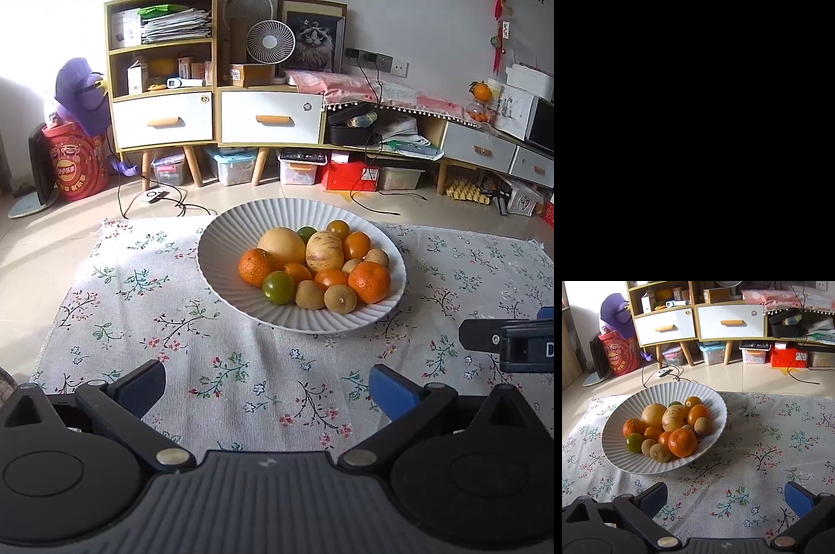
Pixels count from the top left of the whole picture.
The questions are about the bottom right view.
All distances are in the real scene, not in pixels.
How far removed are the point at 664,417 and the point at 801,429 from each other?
0.22 meters

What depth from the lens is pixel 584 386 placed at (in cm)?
137.7

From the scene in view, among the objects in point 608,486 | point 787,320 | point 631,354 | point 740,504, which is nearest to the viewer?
point 740,504

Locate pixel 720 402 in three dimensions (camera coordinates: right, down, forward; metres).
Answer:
(0.035, -0.024, 0.315)

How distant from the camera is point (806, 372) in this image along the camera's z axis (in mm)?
1027

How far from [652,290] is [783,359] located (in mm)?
899

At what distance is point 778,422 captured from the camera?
0.31 meters

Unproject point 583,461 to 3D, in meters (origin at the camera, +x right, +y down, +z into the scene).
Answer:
(-0.216, 0.073, 0.314)

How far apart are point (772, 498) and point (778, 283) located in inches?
50.09

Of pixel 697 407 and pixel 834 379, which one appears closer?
pixel 697 407

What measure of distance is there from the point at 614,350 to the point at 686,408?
3.860 ft

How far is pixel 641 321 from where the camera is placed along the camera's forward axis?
3.436 ft

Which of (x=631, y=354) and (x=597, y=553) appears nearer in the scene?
(x=597, y=553)

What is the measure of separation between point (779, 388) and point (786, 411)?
66.8 centimetres

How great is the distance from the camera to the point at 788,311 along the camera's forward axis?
2.821 ft

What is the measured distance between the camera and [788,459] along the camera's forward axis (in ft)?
0.82

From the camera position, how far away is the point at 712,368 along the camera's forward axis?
1.18 metres

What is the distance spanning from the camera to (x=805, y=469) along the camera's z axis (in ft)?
0.77

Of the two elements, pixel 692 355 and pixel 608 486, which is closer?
pixel 608 486

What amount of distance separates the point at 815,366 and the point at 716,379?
2.060 feet

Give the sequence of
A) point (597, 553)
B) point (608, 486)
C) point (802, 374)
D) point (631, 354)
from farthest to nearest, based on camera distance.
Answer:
point (631, 354) → point (802, 374) → point (608, 486) → point (597, 553)

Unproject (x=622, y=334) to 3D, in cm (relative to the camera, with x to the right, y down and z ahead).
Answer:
(-51.0, -54.9, 116.0)

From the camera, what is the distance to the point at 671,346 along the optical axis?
121.4 cm
